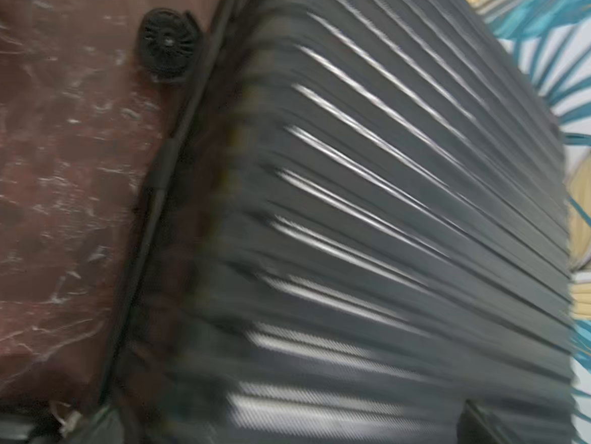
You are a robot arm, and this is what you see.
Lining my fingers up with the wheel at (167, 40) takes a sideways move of 4.8 inches to the left.
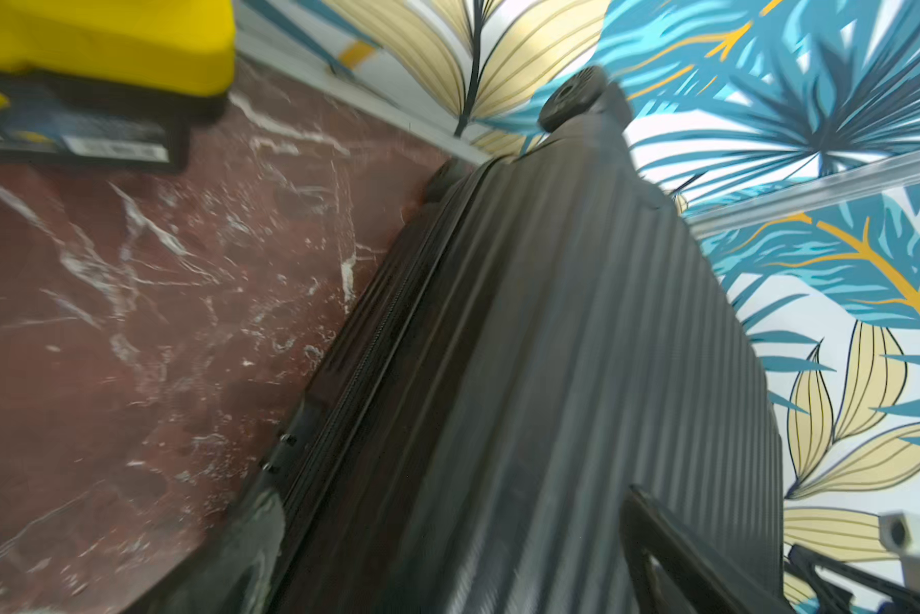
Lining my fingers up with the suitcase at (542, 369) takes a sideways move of 1.1 inches to the right.
